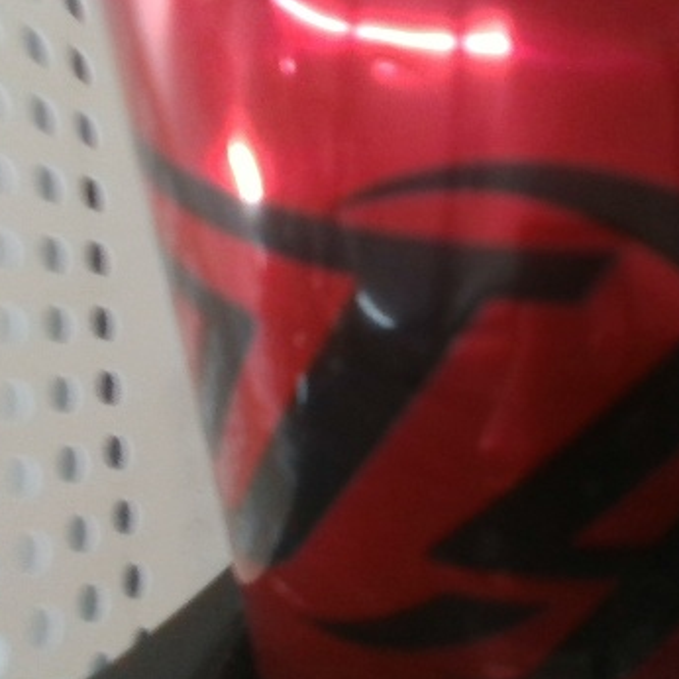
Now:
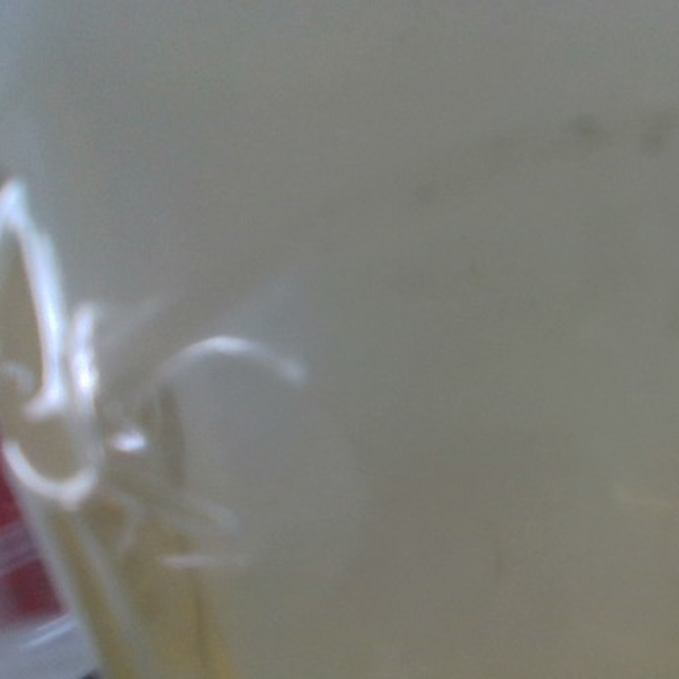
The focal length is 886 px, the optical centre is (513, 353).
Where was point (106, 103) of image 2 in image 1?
out of view
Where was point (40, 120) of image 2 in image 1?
out of view
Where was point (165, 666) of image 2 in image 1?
on the gripper
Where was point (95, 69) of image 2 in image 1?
out of view
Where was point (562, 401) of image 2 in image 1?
out of view
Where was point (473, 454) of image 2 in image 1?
out of view
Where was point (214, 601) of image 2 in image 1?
on the gripper
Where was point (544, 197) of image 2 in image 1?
out of view
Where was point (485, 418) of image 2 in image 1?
out of view
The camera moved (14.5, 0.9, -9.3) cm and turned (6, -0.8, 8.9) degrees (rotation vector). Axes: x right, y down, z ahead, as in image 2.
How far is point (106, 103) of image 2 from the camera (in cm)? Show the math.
Match in image 1: out of view, so can't triangulate
Depth ≈ 28.2 cm
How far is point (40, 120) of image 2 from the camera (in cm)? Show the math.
Match in image 1: out of view, so can't triangulate
Depth ≈ 27.7 cm
